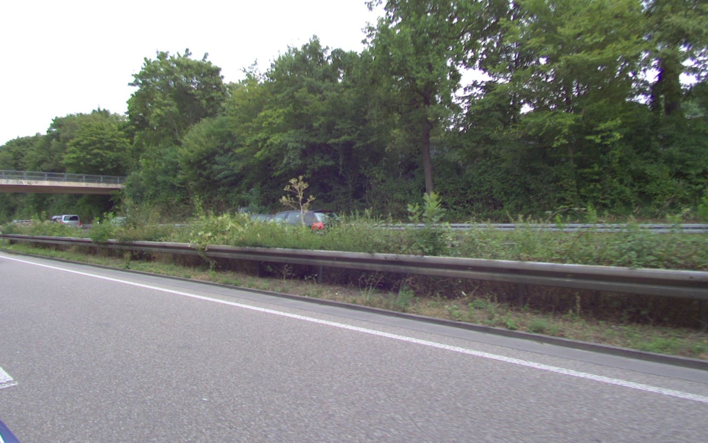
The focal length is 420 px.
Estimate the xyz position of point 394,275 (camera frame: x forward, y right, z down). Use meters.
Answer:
(7.97, 0.75, 0.98)

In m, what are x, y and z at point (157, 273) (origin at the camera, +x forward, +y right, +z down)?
(11.34, -5.40, 1.38)

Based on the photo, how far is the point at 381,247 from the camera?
7.73 metres

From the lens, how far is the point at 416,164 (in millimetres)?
32680

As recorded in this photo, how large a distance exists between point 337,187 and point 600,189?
52.6ft

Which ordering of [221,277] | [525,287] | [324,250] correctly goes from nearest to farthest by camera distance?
[525,287] → [324,250] → [221,277]

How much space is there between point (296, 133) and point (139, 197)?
104 feet

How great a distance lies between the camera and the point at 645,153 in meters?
21.2

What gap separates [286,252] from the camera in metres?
8.90

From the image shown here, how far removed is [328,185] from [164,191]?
2442cm

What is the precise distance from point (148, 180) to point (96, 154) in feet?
62.0

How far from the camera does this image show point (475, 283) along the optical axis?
7009mm

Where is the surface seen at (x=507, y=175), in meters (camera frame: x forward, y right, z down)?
(23.54, 8.29, -2.45)

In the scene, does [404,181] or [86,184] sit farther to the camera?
[86,184]

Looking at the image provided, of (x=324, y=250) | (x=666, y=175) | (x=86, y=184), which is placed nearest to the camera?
(x=324, y=250)

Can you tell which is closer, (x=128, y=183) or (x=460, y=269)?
(x=460, y=269)

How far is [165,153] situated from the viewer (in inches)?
1893

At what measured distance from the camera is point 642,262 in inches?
219

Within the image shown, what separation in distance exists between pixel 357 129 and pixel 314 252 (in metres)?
21.4

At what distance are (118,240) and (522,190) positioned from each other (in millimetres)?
19402

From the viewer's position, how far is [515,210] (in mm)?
23235

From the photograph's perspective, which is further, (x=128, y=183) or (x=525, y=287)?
(x=128, y=183)

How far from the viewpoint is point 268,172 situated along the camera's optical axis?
37.5 meters
